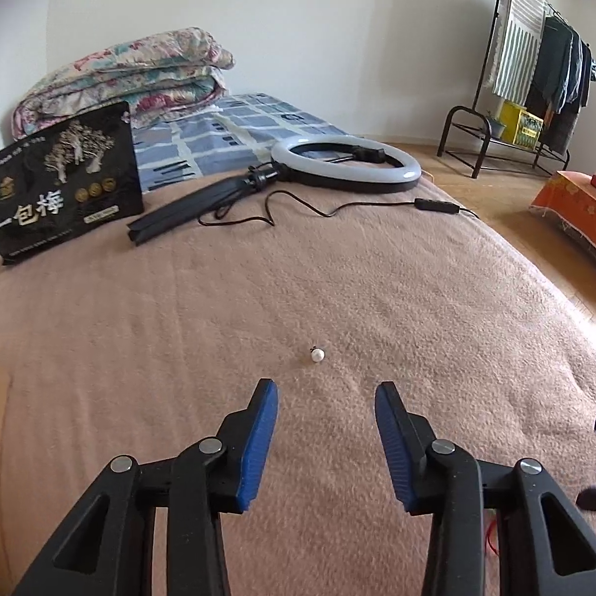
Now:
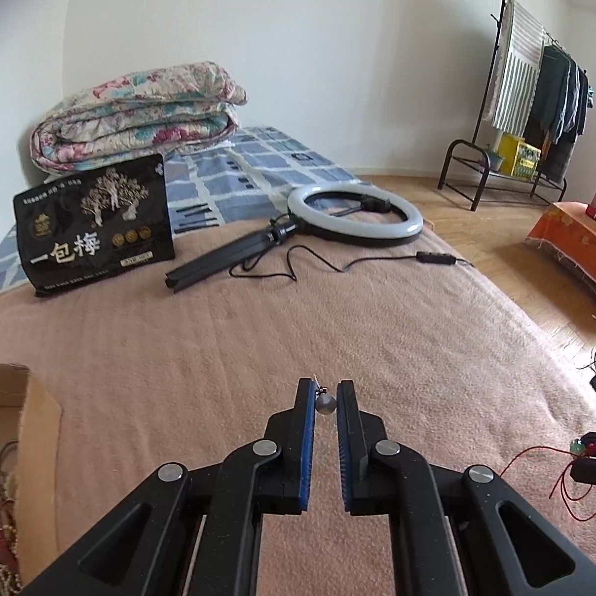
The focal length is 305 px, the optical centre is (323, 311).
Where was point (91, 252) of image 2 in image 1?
[54, 211]
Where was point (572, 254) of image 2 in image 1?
[578, 224]
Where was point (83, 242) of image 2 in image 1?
[46, 201]
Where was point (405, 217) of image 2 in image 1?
[401, 165]
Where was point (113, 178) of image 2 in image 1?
[76, 130]
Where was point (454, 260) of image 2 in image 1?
[457, 209]
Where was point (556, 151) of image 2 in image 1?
[559, 121]
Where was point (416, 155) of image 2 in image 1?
[414, 122]
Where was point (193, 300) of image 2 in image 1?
[156, 251]
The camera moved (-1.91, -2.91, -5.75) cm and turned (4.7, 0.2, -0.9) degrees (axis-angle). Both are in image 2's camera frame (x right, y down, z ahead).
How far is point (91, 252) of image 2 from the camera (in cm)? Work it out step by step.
In image 1: (54, 211)
Lens distortion: too large to triangulate
Depth ≈ 31.3 cm
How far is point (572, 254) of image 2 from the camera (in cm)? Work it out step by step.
In image 1: (578, 224)
Lens distortion: too large to triangulate
Depth ≈ 116.5 cm
